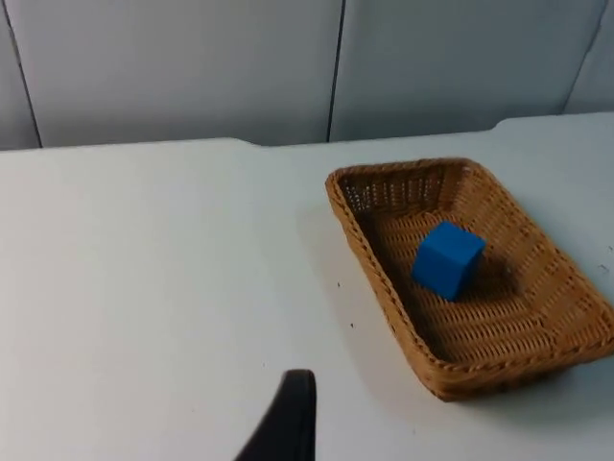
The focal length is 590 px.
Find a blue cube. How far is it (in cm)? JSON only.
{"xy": [451, 250], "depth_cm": 56.6}
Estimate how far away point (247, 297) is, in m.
0.587
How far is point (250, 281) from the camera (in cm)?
60.4
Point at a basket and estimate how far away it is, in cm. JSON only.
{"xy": [530, 319], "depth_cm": 57.9}
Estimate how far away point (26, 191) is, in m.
0.691
